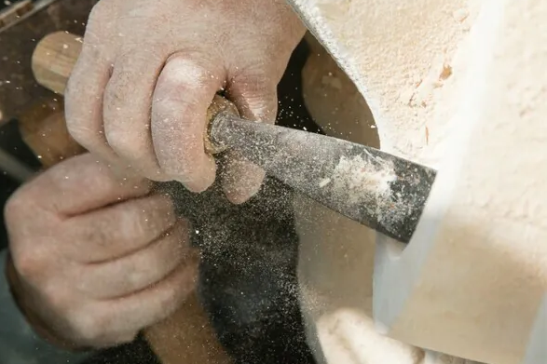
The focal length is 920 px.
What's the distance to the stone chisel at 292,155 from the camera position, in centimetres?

48.2 centimetres

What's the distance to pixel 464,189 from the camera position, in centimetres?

42.8 centimetres

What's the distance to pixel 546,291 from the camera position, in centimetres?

43.0 centimetres

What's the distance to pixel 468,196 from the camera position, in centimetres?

42.8 centimetres

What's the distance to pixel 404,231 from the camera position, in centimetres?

45.5 centimetres

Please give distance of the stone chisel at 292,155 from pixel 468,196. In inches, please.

3.8 inches

